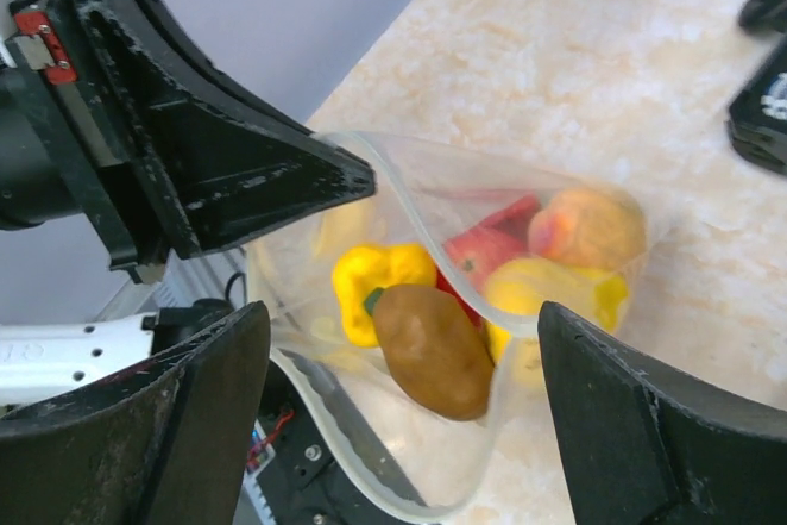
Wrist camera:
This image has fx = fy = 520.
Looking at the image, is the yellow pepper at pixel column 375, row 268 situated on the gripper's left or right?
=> left
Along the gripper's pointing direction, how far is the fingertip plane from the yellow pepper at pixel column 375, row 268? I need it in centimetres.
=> Estimated 12.8 cm.
